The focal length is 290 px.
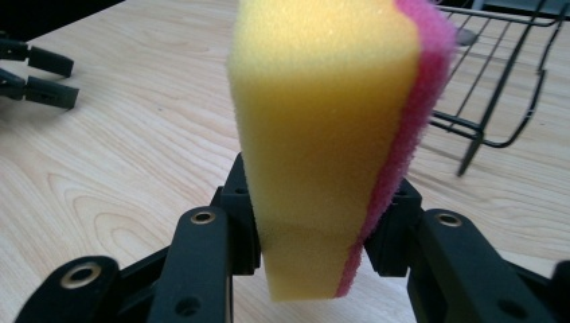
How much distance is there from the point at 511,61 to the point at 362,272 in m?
0.27

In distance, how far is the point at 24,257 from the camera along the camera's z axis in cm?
19.3

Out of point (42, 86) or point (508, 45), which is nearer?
point (42, 86)

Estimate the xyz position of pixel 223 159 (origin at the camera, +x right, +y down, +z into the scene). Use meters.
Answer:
(-0.049, -0.001, 0.237)

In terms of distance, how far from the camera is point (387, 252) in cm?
8.0

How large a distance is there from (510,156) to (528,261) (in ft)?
0.27

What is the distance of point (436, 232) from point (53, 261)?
22.7 centimetres

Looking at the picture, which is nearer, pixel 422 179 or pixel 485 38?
pixel 422 179

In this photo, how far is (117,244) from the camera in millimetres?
193

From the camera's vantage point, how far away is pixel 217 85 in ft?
1.03

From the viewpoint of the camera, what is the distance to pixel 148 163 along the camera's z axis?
242mm

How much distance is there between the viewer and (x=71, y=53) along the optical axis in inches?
16.07

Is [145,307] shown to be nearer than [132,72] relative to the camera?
Yes

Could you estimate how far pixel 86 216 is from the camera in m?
0.21

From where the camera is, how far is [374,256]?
0.08m

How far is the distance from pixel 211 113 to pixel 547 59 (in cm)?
33.7

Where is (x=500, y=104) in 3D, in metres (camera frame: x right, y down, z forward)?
(0.187, -0.049, 0.251)
